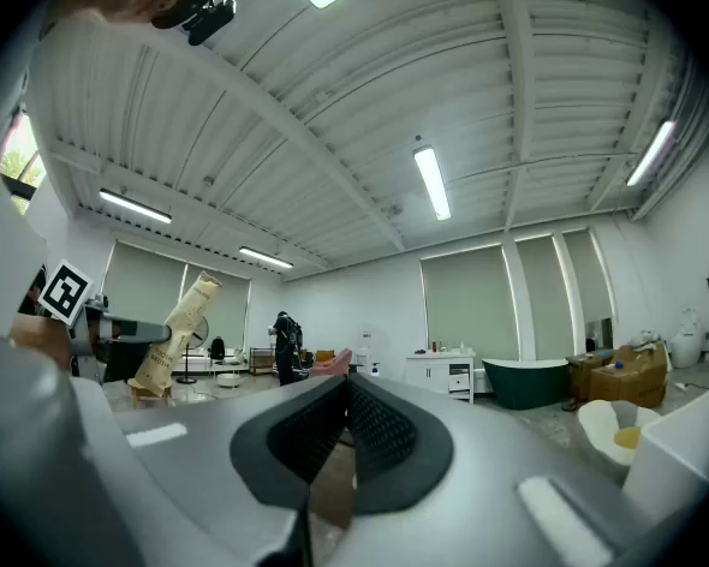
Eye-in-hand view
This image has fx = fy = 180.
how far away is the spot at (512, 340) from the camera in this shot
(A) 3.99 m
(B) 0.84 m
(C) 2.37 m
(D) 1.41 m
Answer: C
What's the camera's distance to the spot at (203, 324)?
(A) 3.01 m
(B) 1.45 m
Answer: A
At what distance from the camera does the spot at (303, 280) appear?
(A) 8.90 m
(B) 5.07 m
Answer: B
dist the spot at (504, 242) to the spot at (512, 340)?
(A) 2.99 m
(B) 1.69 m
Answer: B
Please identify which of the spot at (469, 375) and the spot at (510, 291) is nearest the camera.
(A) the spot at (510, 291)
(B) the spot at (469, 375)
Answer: B
